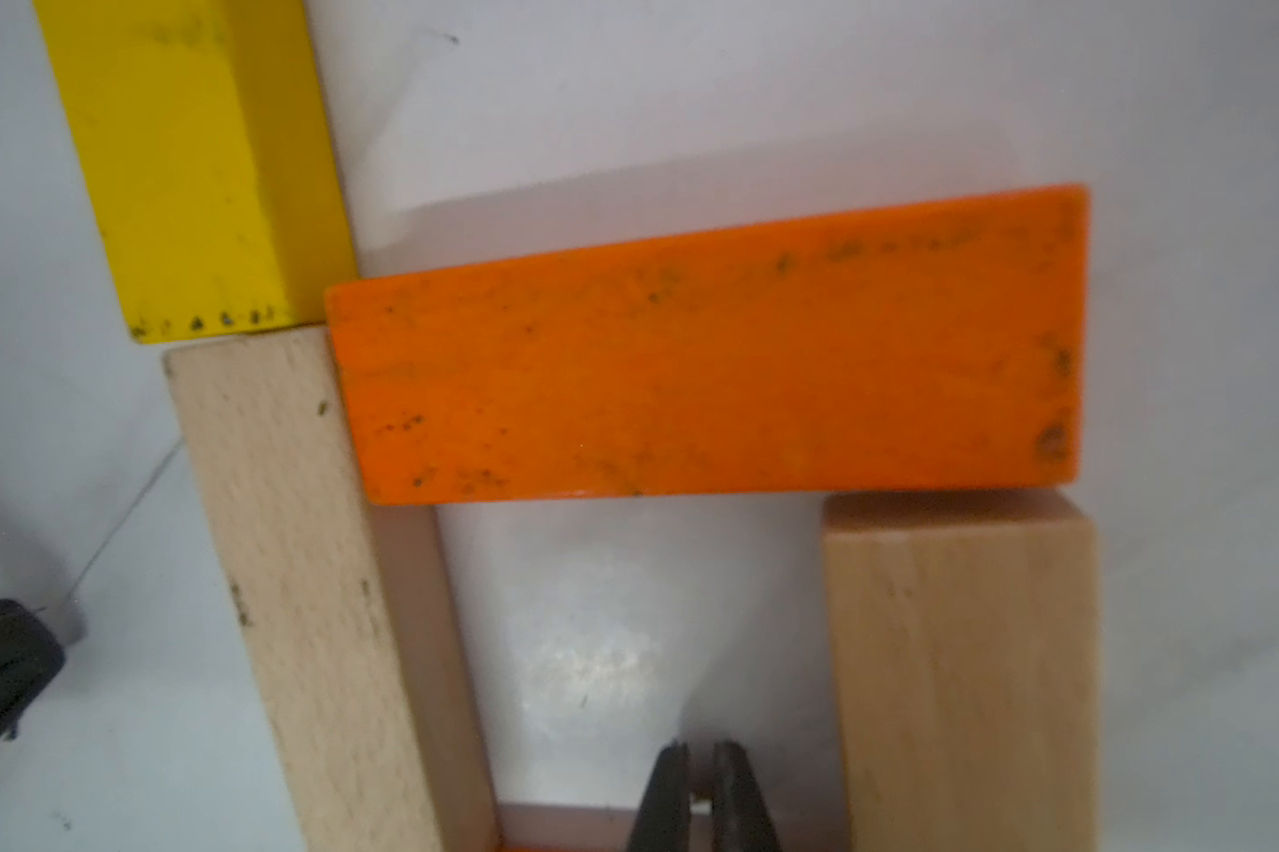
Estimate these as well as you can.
- How far into the scene is the yellow block at (172, 18), counting from the camera?
(A) 3.4 centimeters
(B) 7.3 centimeters
- B
- What depth does the camera see the orange block at (848, 351) at?
(A) 10.7 centimeters
(B) 6.7 centimeters
- B
- Length of the orange block at (848, 351)?
(A) 8.9 centimeters
(B) 16.6 centimeters
- A
